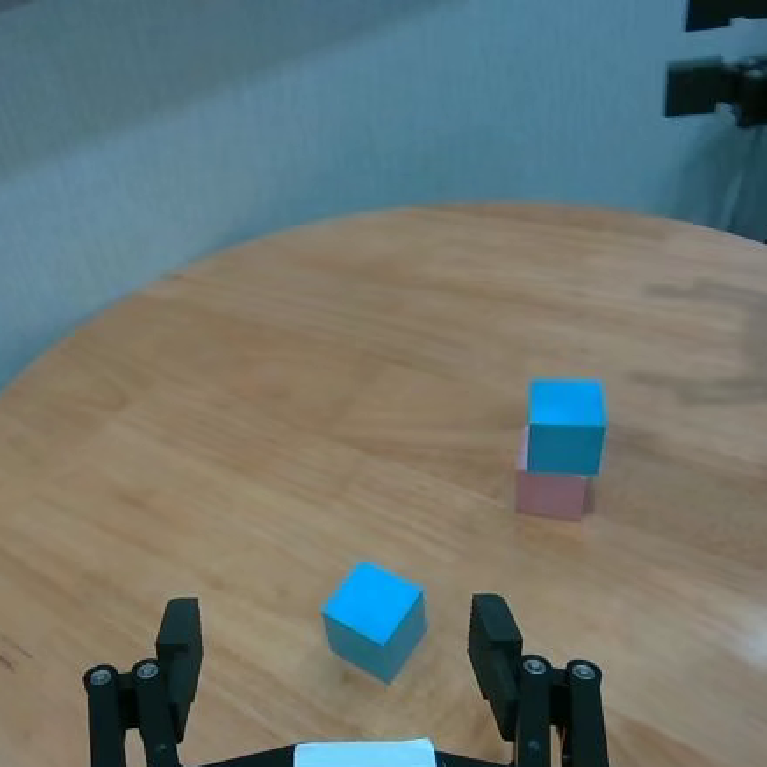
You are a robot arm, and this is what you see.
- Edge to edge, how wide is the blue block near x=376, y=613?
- 4.0 cm
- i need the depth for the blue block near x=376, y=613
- 26.7 cm
